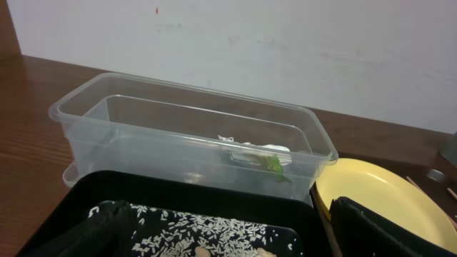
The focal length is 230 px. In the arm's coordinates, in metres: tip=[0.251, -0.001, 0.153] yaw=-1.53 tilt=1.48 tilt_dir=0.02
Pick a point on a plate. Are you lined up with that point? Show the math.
Plate: at (354, 179)
Spot straight below the gripper: below the picture
Gap right in the picture ≈ 0.242 m
Gap up in the picture ≈ 0.219 m
Picture right, in the arm's axes = (cos(yaw), sin(yaw)) = (cos(-1.53), sin(-1.53)) = (0.041, -0.999)
Picture up, in the arm's axes = (-sin(yaw), cos(yaw)) = (0.999, 0.041)
Move = gap right · picture right + gap up · picture up = 0.242 · (0.041, -0.999) + 0.219 · (0.999, 0.041) = (0.229, -0.233) m
Target = tip + move = (0.251, -0.001) + (0.229, -0.233) = (0.480, -0.234) m
Length of the move = √(0.229² + (-0.233)²) = 0.327 m
Lined up (within 0.02 m)? 0.327 ≥ 0.02, so no
